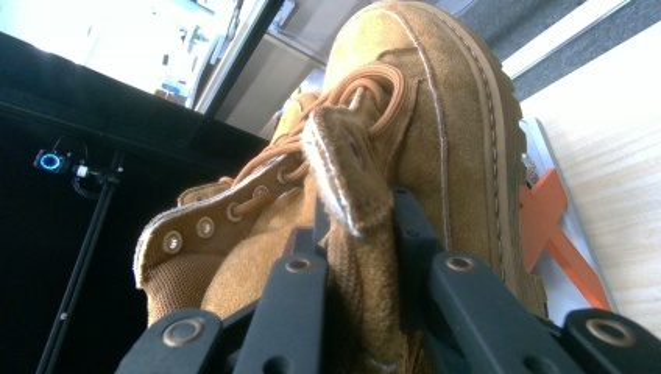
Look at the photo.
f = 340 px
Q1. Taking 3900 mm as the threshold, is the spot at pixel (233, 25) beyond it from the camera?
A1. No.

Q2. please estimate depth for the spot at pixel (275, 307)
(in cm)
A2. ~6.2 cm.

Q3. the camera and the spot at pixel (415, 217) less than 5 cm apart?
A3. No.

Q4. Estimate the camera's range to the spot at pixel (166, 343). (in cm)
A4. ~5.7 cm.

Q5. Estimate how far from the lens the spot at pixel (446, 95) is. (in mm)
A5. ~139 mm.

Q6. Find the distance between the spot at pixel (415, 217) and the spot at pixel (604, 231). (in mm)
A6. ~299 mm.

